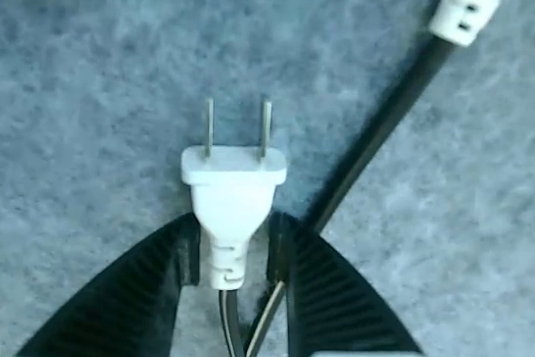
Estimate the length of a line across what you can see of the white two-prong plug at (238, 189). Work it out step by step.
True span ~ 2.3 cm
Endpoints: (192, 202), (285, 177)
Apparent span = sqrt((285 - 192)**2 + (202 - 177)**2) = 96 px
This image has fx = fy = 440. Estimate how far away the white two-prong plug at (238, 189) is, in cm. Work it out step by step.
Depth = focal length * true span / apparent span = 440 * 2.3 / 96 = 10.5 cm
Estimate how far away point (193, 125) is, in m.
0.11
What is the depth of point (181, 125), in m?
0.11
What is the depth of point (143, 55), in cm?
10.0
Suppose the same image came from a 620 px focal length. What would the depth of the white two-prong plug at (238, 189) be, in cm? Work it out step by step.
Depth = focal length * true span / apparent span = 620 * 2.3 / 96 = 14.9 cm
